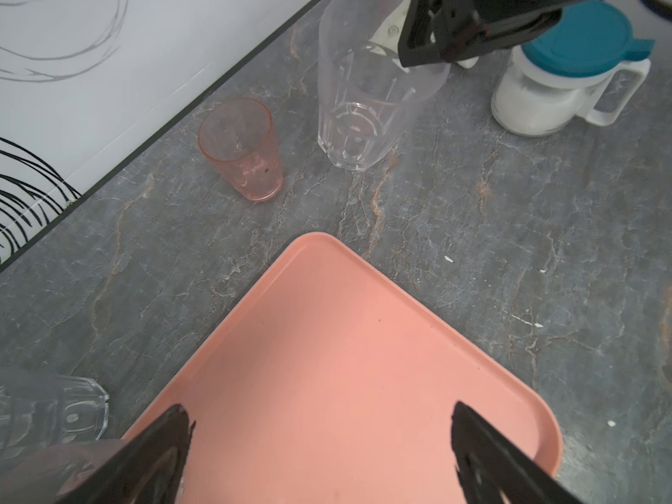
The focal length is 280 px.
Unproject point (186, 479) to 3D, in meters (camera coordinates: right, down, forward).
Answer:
(-0.127, 0.180, 0.230)

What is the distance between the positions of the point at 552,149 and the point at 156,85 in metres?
0.499

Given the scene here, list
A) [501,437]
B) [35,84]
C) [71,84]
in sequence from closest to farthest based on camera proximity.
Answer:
[501,437] < [35,84] < [71,84]

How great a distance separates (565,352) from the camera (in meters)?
0.246

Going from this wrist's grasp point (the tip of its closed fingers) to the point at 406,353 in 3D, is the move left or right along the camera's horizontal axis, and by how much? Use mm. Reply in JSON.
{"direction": "right", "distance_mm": 67}

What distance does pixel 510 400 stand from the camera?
0.766 ft

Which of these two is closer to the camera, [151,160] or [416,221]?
[416,221]

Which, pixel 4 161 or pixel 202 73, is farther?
pixel 202 73

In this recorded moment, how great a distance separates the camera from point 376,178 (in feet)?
1.066

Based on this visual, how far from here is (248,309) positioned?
0.909 ft

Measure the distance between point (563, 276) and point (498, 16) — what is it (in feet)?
0.772

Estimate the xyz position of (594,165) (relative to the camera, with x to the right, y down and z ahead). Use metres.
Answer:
(0.266, -0.083, 0.307)

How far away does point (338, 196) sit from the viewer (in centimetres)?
32.0

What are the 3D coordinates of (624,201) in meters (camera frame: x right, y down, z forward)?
(0.279, -0.046, 0.290)

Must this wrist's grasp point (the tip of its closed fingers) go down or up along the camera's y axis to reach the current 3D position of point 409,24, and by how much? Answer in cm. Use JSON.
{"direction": "up", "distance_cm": 18.9}

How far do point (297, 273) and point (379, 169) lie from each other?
14.7cm

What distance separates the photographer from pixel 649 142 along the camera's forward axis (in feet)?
1.019

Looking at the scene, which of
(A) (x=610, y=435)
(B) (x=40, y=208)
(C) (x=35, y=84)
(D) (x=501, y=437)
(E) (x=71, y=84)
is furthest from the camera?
(B) (x=40, y=208)

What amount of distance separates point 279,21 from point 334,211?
35.4 centimetres

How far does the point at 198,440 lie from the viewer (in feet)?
0.788

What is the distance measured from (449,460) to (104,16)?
54.0 cm

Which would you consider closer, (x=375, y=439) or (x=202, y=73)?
(x=375, y=439)

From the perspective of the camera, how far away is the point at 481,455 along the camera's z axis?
0.078 m

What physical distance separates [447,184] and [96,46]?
428 millimetres

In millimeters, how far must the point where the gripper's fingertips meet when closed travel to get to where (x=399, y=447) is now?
175

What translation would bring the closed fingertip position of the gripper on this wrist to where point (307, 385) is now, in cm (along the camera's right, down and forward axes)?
(-2.0, 5.9, 15.7)

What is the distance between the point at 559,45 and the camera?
0.848 ft
